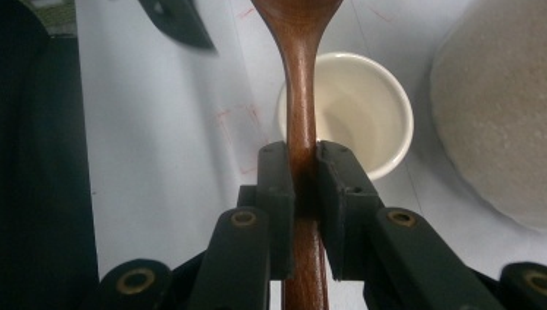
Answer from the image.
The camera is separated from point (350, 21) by 23.8 cm.
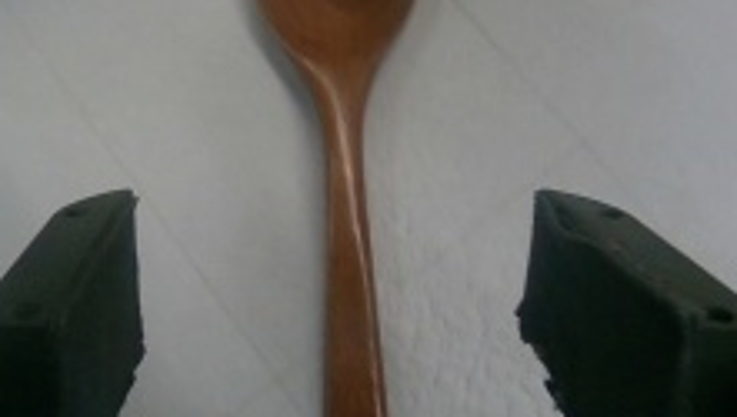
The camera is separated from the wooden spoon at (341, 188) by 17.3 cm.
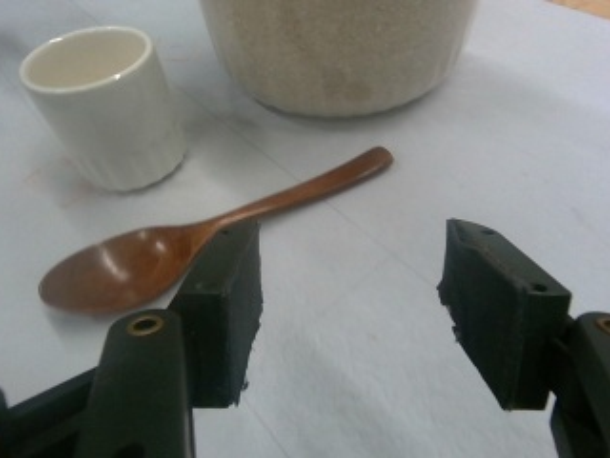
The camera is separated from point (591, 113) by 25.3 cm.
